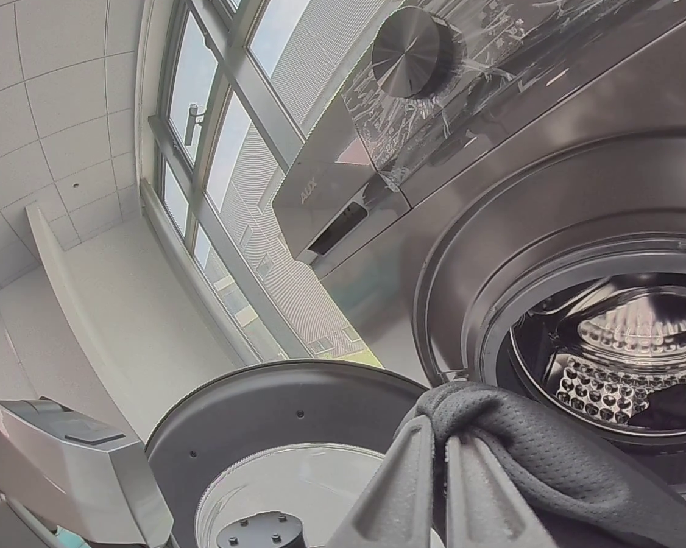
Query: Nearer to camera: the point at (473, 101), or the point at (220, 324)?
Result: point at (473, 101)
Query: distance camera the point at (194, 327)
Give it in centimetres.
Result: 387
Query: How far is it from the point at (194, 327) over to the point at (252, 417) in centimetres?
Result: 400
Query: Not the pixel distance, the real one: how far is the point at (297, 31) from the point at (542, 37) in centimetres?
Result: 149
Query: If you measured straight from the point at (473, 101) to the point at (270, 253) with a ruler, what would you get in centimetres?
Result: 232
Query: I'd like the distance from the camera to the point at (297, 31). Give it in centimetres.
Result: 121
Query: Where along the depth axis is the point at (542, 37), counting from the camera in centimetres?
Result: 11
